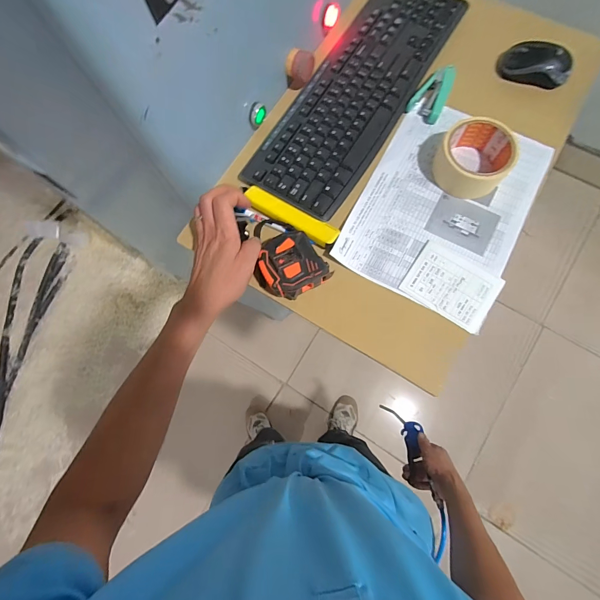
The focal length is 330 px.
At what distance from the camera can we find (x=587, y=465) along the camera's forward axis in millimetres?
1471

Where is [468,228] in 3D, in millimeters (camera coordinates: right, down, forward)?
(224, -95, 446)

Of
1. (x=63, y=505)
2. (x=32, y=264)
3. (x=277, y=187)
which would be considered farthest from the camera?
(x=32, y=264)

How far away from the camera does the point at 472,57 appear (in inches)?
19.89

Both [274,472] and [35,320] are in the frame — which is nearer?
[274,472]

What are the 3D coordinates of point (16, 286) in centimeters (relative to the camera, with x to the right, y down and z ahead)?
(-135.3, -6.5, 159.3)

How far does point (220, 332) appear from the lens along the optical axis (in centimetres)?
144.0

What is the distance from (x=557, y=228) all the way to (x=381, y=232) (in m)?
1.459

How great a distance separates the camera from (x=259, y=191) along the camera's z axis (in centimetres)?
45.6

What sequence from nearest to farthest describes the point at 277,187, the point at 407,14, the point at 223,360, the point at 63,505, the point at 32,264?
the point at 63,505
the point at 277,187
the point at 407,14
the point at 223,360
the point at 32,264

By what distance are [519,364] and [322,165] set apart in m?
1.392

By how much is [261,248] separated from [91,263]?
1.481 metres

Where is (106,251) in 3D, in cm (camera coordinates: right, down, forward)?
(-91.0, -22.5, 156.8)

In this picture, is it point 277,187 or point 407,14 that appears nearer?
point 277,187

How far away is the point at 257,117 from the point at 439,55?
30.1 cm

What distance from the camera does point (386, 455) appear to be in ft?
4.435

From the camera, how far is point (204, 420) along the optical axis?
140.7 cm

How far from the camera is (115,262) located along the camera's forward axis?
5.118ft

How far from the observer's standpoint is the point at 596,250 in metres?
1.504

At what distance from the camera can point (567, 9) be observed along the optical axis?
125.8cm

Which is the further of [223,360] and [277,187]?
[223,360]

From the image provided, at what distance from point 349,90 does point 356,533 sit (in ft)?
1.801

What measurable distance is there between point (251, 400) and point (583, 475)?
59.58 inches
